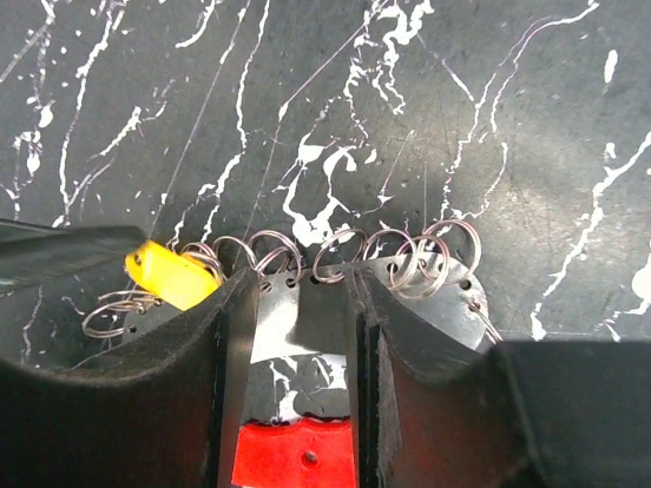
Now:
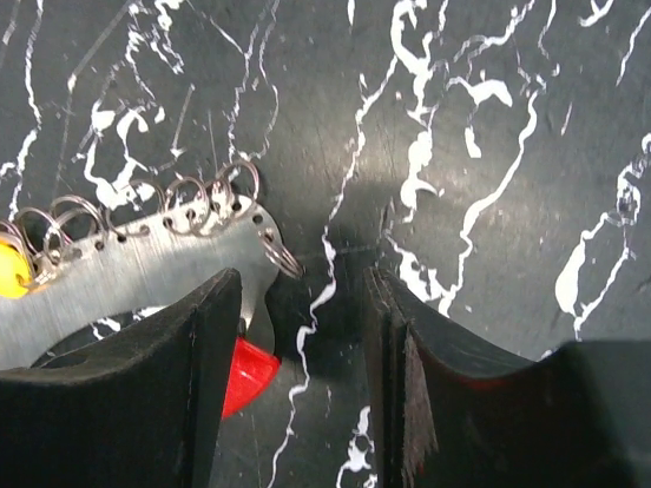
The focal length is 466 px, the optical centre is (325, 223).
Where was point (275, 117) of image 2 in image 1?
[499, 176]
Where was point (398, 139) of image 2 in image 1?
[641, 221]
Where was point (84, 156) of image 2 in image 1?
[285, 188]
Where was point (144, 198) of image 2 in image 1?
[341, 241]
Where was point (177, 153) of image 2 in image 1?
[384, 200]
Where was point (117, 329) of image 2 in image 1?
[295, 370]
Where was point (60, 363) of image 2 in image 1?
on the gripper
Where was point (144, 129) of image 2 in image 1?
[352, 169]
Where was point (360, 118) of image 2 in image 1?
[599, 191]
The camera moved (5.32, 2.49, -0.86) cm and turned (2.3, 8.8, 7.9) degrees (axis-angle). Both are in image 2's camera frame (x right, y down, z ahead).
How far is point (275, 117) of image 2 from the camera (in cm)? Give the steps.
Same point in image 1: (499, 176)
Lens distortion: small
Corrected for the turn = (499, 176) rotated by (-2.3, -8.8, -7.9) degrees = (415, 179)
Parallax in x = 415 - 275 = 140 px
Pixels from centre = 415 - 325 = 90 px
Depth = (focal length * move right - pixels from centre * move ahead) / parallax = (466 * 5.32 - 90 * (-0.86)) / 140 = (2479.12 - (-77.4)) / 140 = 2556.52 / 140 = 18.3 cm
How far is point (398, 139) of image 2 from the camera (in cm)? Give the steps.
Same point in image 1: (641, 221)
Lens distortion: small
Corrected for the turn = (641, 221) rotated by (-2.3, -8.8, -7.9) degrees = (544, 204)
Parallax in x = 544 - 398 = 146 px
Pixels from centre = 544 - 325 = 219 px
Depth = (focal length * move right - pixels from centre * move ahead) / parallax = (466 * 5.32 - 219 * (-0.86)) / 146 = (2479.12 - (-188.34)) / 146 = 2667.46 / 146 = 18.3 cm
